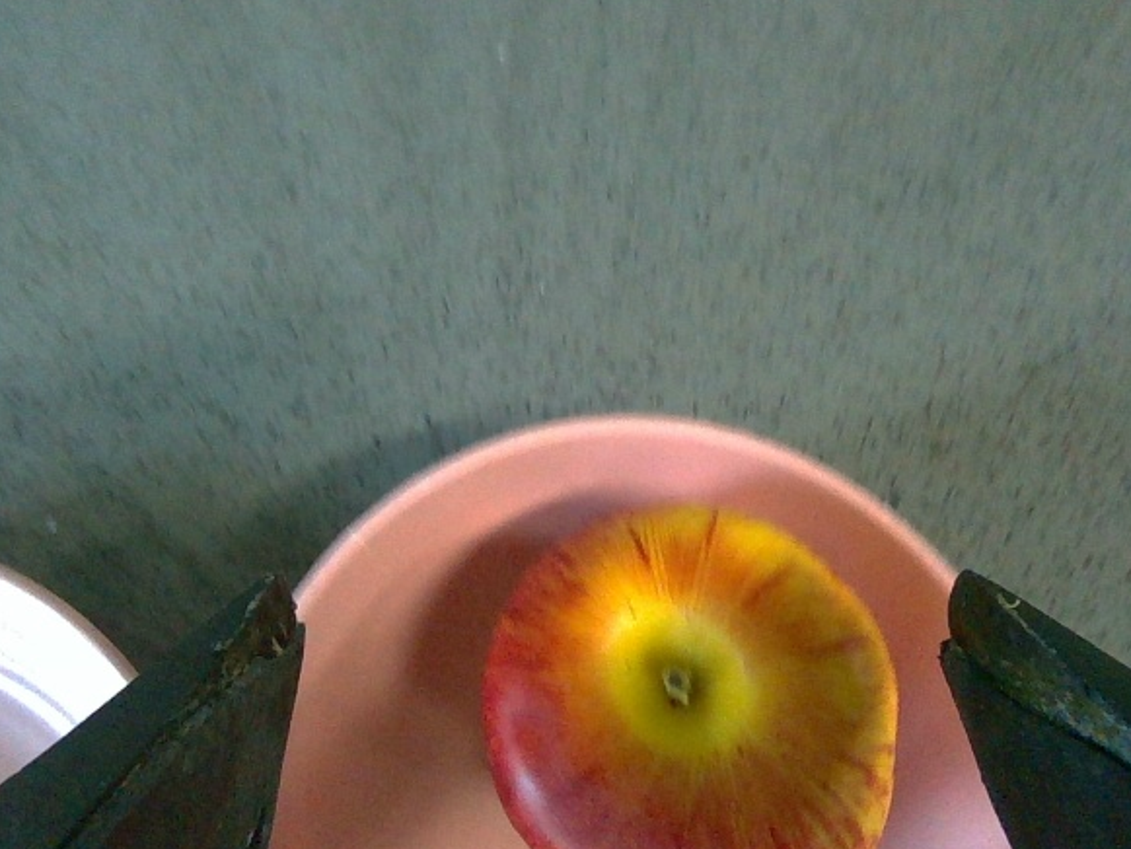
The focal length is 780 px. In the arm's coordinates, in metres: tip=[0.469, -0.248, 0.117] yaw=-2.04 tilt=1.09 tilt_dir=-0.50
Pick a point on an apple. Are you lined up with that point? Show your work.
Apple: at (692, 696)
Where the gripper would land if lowered straight down: (582, 635)
Gap right in the picture: about 0.016 m
Gap up in the picture: about -0.009 m
Picture right, in the arm's axes = (cos(yaw), sin(yaw)) = (cos(-2.04), sin(-2.04)) = (-0.452, -0.892)
Picture up, in the arm's axes = (-sin(yaw), cos(yaw)) = (0.892, -0.452)
Move = gap right * picture right + gap up * picture up = 0.016 * (-0.452, -0.892) + (-0.009) * (0.892, -0.452) = (-0.015, -0.010) m
New position = tip + move = (0.469, -0.248) + (-0.015, -0.010) = (0.454, -0.258) m
Distance to move = sqrt((-0.015)^2 + (-0.010)^2) = 0.018 m
Lined up (within 0.02 m)? 0.018 < 0.02, so yes
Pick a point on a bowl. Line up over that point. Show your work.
Bowl: at (401, 626)
Where the gripper would land if lowered straight down: (582, 635)
Gap right in the picture: about -0.030 m
Gap up in the picture: about 0.008 m
Picture right, in the arm's axes = (cos(yaw), sin(yaw)) = (cos(-2.04), sin(-2.04)) = (-0.452, -0.892)
Picture up, in the arm's axes = (-sin(yaw), cos(yaw)) = (0.892, -0.452)
Move = gap right * picture right + gap up * picture up = -0.030 * (-0.452, -0.892) + 0.008 * (0.892, -0.452) = (0.021, 0.023) m
New position = tip + move = (0.469, -0.248) + (0.021, 0.023) = (0.490, -0.225) m
Distance to move = sqrt(0.021^2 + 0.023^2) = 0.031 m
Lined up before moving (within 0.02 m)? 0.031 >= 0.02, so no
